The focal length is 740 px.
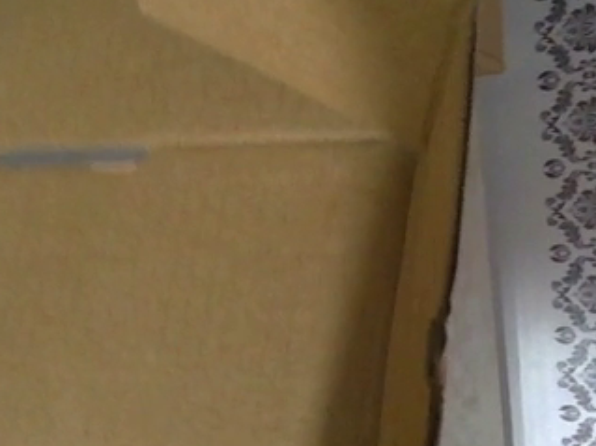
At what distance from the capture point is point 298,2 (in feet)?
0.307

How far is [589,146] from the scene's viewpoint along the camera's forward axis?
48.6 centimetres

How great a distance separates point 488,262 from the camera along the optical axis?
52.1 centimetres

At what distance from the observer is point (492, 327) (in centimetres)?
50.7

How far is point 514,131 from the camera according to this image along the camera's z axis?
51.4 centimetres

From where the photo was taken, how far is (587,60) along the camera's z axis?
0.482m

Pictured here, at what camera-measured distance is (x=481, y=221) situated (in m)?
0.499

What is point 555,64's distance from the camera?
1.621 feet

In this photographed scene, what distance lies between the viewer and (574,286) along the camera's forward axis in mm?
502
